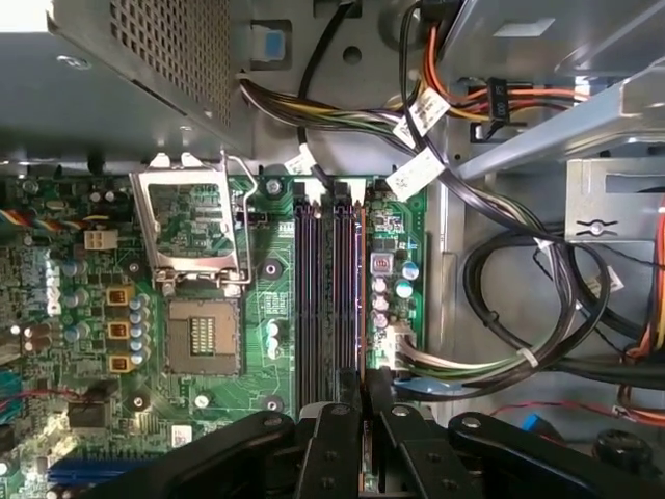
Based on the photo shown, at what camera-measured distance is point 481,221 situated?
0.224 meters

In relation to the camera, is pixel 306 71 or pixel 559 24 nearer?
pixel 559 24

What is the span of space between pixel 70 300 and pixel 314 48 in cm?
18.6

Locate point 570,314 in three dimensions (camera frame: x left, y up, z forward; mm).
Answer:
(-97, -25, 166)

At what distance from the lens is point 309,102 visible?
0.681 feet

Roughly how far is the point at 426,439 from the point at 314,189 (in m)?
0.131

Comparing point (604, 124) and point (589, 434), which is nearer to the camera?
point (604, 124)

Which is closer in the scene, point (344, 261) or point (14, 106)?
point (14, 106)

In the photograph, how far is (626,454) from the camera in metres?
0.196

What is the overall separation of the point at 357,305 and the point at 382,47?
137 millimetres

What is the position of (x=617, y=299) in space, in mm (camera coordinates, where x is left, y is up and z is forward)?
(-149, -24, 213)

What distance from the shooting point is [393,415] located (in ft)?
0.373

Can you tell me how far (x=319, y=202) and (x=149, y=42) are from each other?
108 millimetres

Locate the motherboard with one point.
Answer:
(271,313)

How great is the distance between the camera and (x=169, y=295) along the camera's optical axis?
22.0 cm

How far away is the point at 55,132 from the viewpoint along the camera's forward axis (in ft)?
0.502

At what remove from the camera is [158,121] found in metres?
0.136

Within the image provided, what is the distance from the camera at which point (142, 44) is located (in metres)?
0.104
